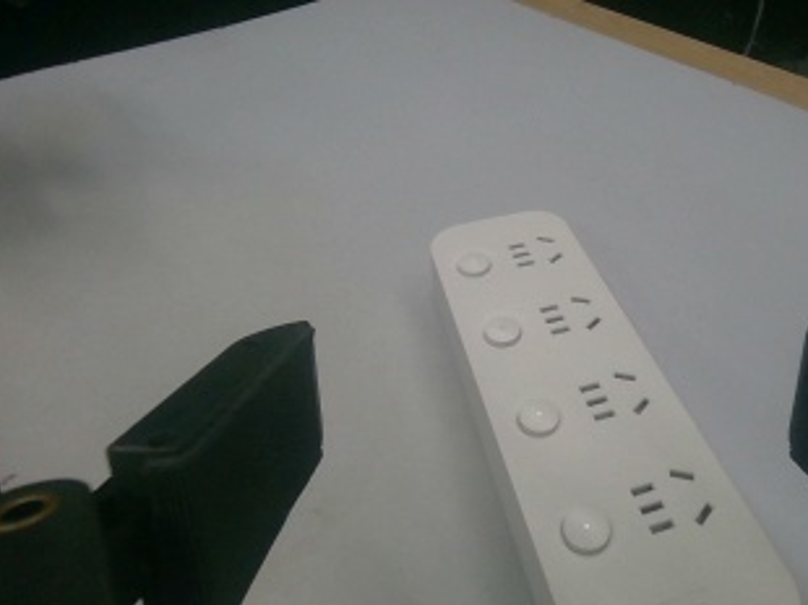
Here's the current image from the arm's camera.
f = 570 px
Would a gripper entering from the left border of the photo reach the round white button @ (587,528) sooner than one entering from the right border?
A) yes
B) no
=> B) no
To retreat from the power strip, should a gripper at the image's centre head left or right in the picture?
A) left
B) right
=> A) left
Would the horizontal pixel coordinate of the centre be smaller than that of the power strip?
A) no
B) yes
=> B) yes
